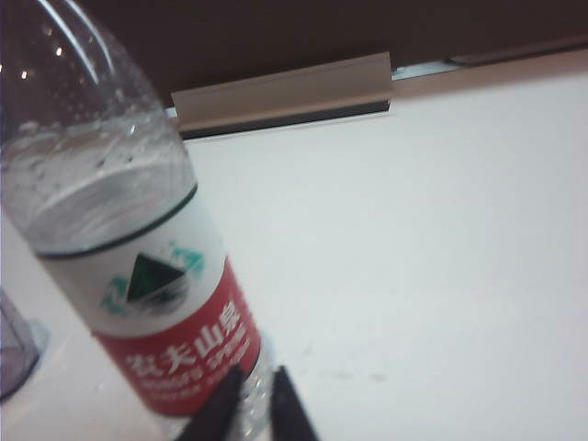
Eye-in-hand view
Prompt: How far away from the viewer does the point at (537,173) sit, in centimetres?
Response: 34.2

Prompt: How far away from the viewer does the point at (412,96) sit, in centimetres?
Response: 57.8

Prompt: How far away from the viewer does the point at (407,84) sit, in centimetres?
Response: 62.8

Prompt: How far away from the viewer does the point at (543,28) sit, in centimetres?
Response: 56.7

